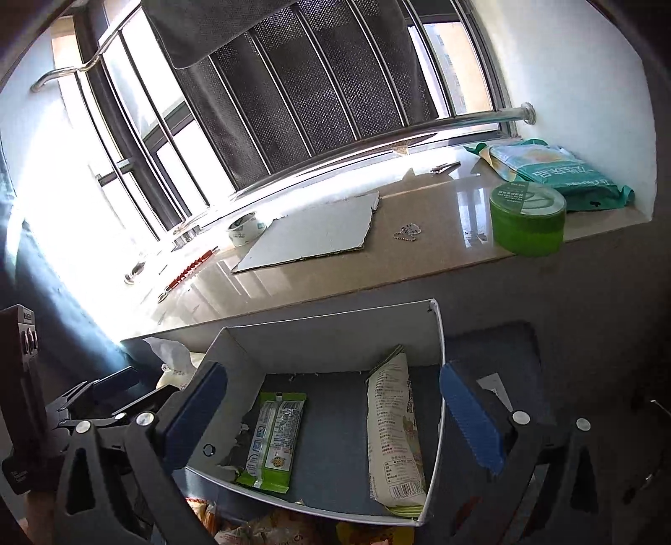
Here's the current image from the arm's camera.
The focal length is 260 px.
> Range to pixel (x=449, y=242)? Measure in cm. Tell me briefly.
Pixel (x=449, y=242) appears at a camera distance of 30.1 cm.
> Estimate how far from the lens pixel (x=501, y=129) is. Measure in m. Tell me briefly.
The range from the camera to pixel (x=501, y=129) is 0.553 m.
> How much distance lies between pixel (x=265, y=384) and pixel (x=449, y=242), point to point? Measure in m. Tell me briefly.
The direct distance between pixel (x=265, y=384) and pixel (x=449, y=242) works out to 0.350 m.
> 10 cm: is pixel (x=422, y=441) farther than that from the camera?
yes
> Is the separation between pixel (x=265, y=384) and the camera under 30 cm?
no
